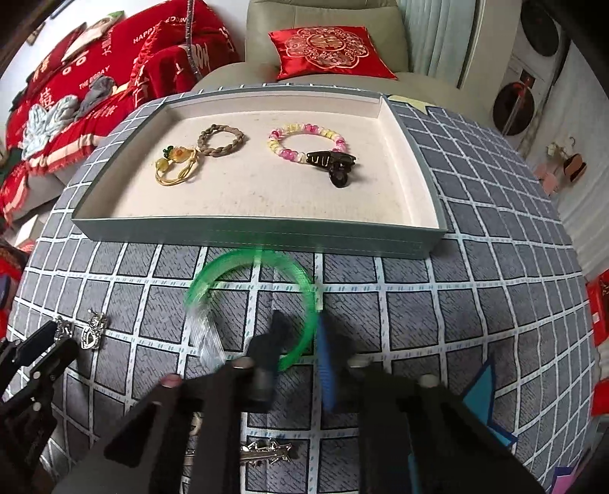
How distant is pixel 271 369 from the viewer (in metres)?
0.077

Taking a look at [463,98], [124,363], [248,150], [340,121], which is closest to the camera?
[124,363]

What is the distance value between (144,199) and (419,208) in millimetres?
232

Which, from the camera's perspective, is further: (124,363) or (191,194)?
(191,194)

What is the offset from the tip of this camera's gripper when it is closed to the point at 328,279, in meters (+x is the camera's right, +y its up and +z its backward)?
(0.017, 0.024, -0.013)

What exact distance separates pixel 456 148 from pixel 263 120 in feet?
0.813

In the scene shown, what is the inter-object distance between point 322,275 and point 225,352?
0.242 ft

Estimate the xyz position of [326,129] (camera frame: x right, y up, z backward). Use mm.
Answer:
(28, 130, -208)

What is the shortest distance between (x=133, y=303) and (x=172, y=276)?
0.120 feet

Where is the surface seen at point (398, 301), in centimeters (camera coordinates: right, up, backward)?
(6.2, -2.6, -13.5)

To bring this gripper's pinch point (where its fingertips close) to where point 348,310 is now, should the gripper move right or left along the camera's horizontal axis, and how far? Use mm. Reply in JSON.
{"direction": "right", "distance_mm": 28}

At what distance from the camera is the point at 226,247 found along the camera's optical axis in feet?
0.500

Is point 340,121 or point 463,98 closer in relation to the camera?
point 340,121

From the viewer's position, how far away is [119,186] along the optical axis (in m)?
0.184

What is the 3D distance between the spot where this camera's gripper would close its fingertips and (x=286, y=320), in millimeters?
8

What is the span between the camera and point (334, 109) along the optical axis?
243 millimetres

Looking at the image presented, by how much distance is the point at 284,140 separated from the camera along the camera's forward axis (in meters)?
0.208

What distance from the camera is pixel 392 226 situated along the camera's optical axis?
0.120m

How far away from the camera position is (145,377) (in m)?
0.108

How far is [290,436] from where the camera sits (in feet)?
0.320

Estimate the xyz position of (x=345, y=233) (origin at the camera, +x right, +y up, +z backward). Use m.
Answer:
(0.026, 0.014, -0.128)

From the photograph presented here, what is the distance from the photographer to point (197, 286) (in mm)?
135

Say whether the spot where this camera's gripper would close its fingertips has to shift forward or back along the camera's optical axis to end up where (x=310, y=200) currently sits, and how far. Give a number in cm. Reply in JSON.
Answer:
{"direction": "forward", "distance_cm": 4.1}

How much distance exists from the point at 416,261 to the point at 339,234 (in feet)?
0.209

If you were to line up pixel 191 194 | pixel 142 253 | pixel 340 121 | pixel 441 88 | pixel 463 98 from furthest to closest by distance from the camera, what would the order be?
pixel 441 88
pixel 463 98
pixel 340 121
pixel 191 194
pixel 142 253

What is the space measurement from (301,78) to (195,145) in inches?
23.26

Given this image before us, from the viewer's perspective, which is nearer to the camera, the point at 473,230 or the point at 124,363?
the point at 124,363
